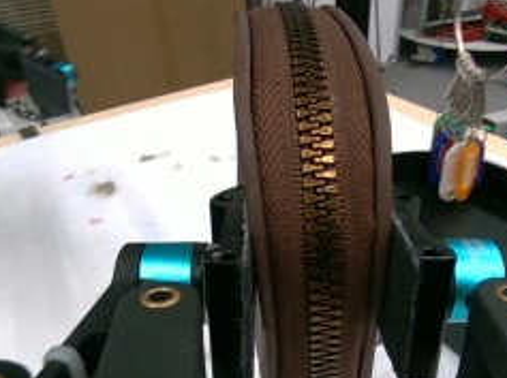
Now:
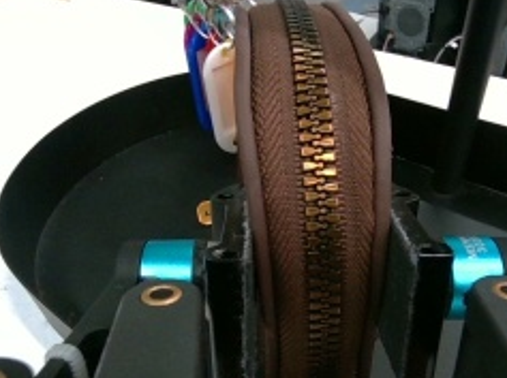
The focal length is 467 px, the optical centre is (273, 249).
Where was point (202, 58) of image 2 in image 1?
[444, 147]
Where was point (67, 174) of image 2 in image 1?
hidden
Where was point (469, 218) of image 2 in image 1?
out of view
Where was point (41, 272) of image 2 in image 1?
hidden
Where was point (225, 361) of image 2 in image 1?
on the gripper
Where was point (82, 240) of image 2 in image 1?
hidden
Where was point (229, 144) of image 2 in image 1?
[445, 194]
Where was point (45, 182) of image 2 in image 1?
hidden
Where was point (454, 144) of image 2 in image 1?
out of view
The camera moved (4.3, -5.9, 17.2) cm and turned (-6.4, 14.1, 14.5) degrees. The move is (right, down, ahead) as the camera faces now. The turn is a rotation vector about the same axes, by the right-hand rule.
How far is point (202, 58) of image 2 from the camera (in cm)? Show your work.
Match in image 1: (444, 147)
Lens distortion: small
Corrected for the turn = (444, 147) rotated by (6.4, -14.1, -14.5) degrees = (290, 73)
Shift in x = 290 - 202 = 88 px
Pixels from centre = 290 - 273 = 17 px
Depth = (focal length * move right - pixels from centre * move ahead) / shift = (467 * 4.3 - 17 * 17.2) / 88 = (2008.1 - 292.4) / 88 = 1715.7 / 88 = 19.5 cm
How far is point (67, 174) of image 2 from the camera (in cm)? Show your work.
Match in image 1: hidden, so can't triangulate
Estimated depth: about 21.2 cm
